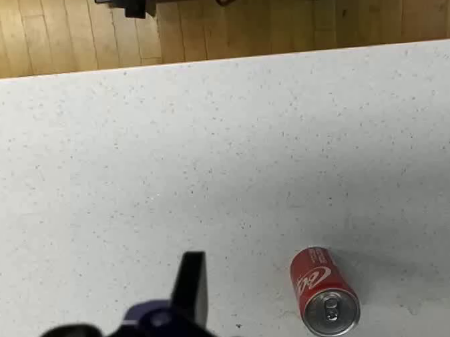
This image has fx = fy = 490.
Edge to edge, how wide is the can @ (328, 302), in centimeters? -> 4.9 cm
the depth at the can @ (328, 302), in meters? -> 0.447 m
